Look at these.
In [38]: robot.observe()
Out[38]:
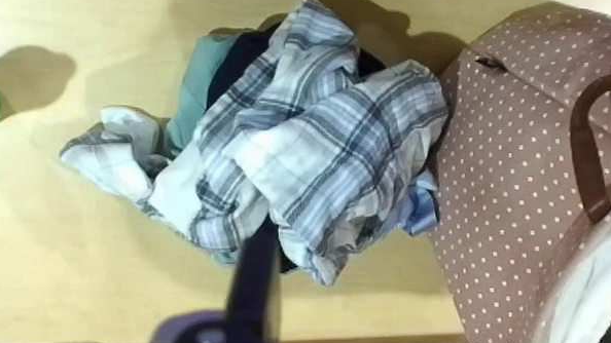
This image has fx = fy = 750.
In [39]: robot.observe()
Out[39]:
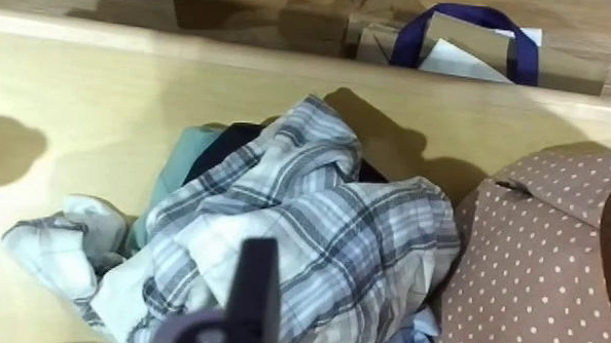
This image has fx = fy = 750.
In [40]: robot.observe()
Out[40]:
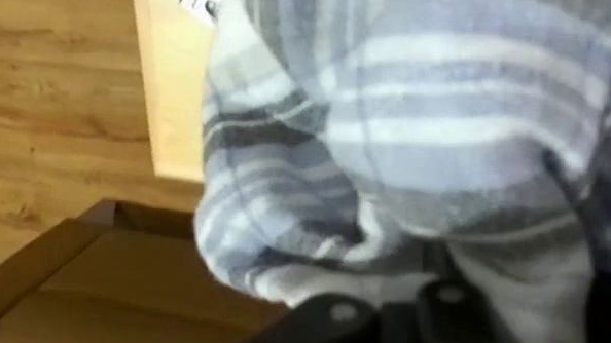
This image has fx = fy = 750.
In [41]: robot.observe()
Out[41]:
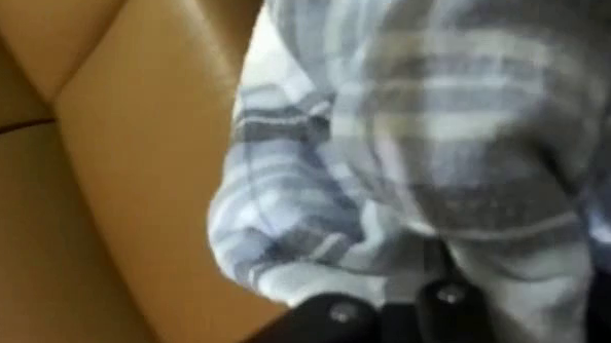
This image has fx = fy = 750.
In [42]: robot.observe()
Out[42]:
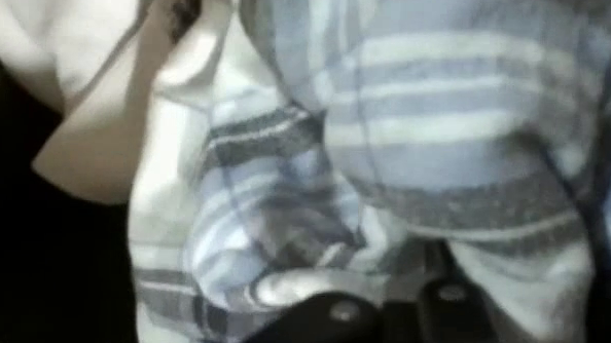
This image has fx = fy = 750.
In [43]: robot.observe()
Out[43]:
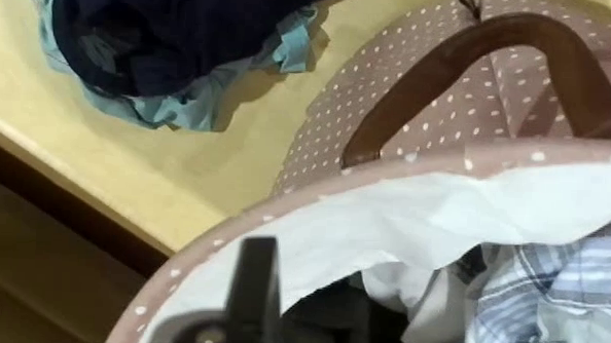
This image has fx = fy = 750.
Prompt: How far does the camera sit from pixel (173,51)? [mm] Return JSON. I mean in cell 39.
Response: {"estimate_mm": 789}

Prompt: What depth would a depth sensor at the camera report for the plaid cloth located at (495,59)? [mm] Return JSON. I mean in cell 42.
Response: {"estimate_mm": 119}

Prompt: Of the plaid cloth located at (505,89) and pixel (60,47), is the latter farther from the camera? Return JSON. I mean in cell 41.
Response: {"estimate": true}

